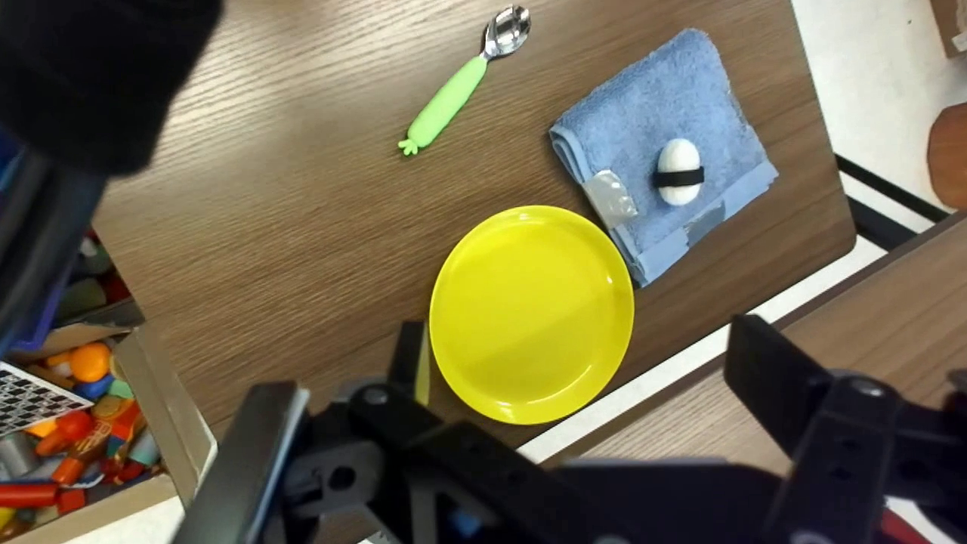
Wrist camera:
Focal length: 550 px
Is the breadth of the yellow plate located at (532, 303) smaller than 0.31 m? Write 1 for yes and 0 for no.
Answer: 1
Range to the yellow plate located at (532, 303) in m? Leave out the unit.
Answer: 0.478
Where along the depth axis is the green-handled spoon located at (508, 29), counting from the camera in m? Leave out the unit.
Answer: 0.437
